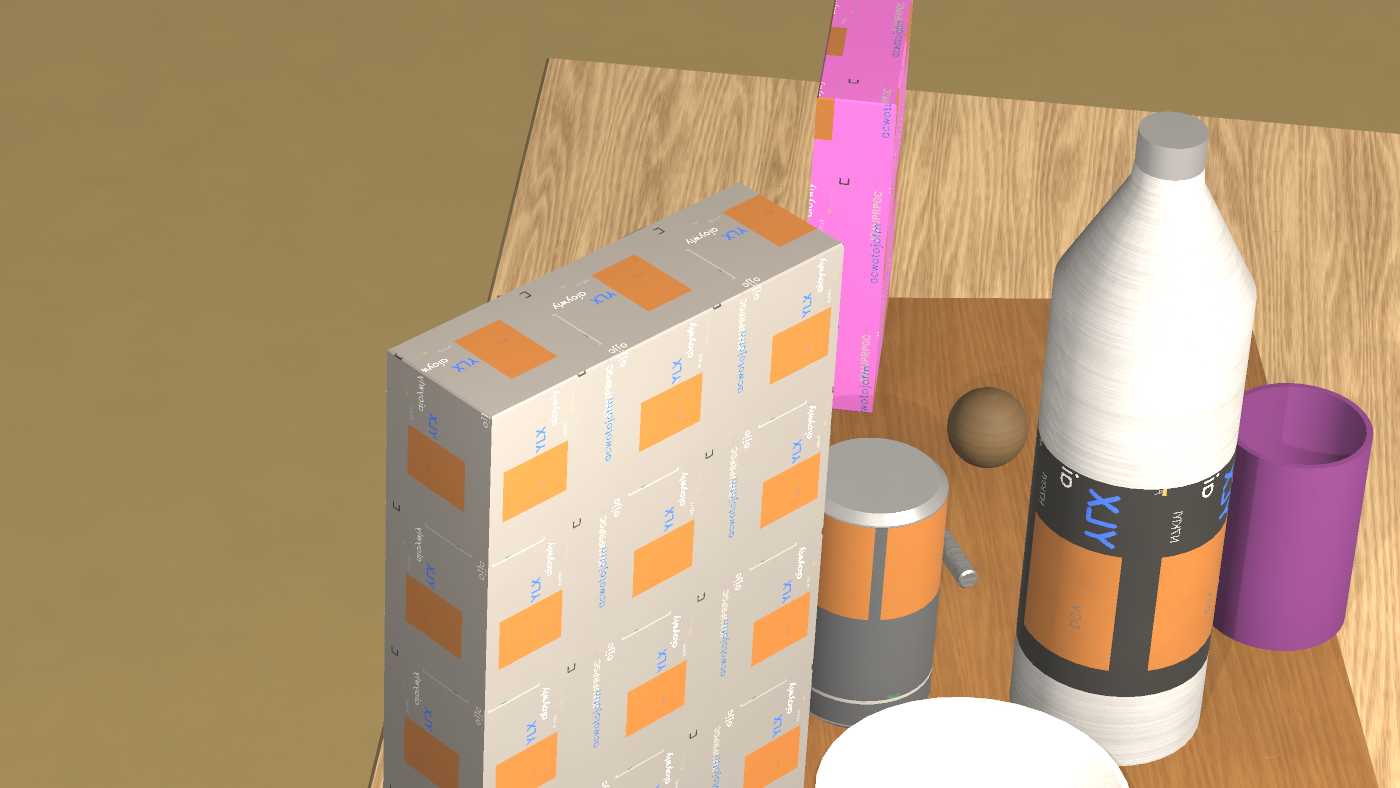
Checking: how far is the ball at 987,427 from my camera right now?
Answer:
2.29 metres
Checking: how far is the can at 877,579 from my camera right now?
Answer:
2.09 metres
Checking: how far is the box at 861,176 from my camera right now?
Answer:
2.27 metres
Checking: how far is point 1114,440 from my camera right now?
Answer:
2.03 metres
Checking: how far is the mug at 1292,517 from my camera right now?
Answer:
2.16 metres
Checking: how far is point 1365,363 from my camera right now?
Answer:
2.41 metres
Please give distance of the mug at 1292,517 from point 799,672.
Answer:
0.28 metres
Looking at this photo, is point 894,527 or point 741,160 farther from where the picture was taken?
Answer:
Point 741,160
